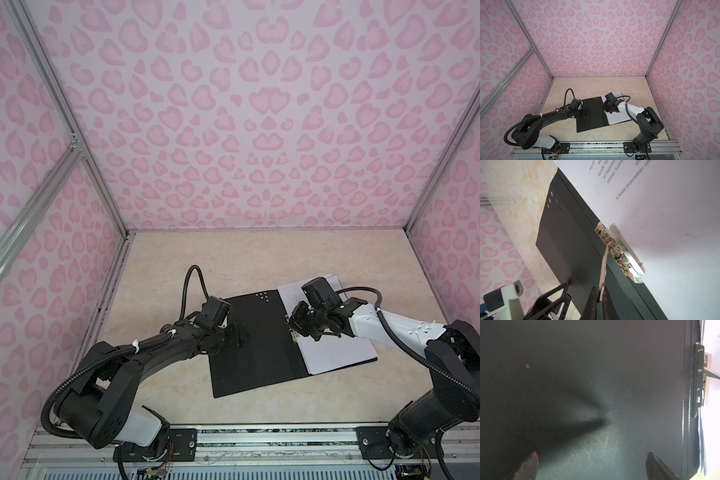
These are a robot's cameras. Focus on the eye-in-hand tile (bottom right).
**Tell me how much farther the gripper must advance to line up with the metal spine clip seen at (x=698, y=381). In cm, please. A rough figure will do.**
The gripper's remaining advance to be level with the metal spine clip seen at (x=698, y=381) is 9 centimetres.

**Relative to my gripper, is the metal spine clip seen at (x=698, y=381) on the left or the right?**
To line up with the metal spine clip seen at (x=698, y=381), the gripper must shift right.

